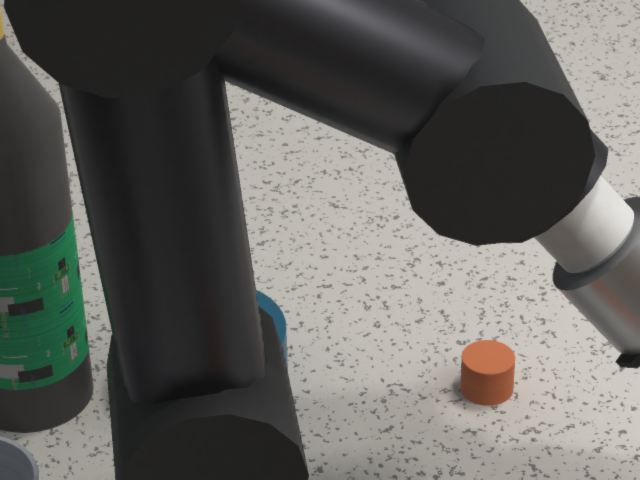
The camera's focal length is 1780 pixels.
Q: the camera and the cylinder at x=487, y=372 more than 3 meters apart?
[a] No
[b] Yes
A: [a]
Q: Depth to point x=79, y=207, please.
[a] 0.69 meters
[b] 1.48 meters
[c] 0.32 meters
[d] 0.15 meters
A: [b]
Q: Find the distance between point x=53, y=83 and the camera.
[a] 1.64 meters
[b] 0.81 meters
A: [a]
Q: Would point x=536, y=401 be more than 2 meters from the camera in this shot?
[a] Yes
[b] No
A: [b]
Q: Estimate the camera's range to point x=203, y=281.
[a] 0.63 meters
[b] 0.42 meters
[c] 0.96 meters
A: [c]
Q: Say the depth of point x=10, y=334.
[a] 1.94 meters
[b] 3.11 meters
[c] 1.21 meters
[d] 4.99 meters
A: [c]
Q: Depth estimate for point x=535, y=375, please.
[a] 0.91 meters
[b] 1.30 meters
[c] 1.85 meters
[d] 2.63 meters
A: [b]
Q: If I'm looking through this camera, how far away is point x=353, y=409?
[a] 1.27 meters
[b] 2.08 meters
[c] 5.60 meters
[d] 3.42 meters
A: [a]
